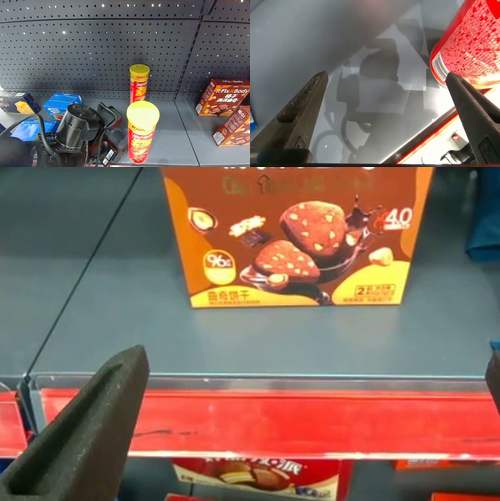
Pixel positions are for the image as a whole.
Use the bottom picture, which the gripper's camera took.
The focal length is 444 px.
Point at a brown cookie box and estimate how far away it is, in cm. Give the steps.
Pixel: (305, 213)
Edges: (172, 219), (420, 219)
Apparent span = 420 - 172 = 248 px
Real span ≈ 12.7 cm
Distance = focal length * real span / apparent span = 444 * 12.7 / 248 = 22.7 cm
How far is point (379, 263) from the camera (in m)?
0.249
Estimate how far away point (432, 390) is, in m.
0.236
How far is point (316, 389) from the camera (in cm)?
23.8
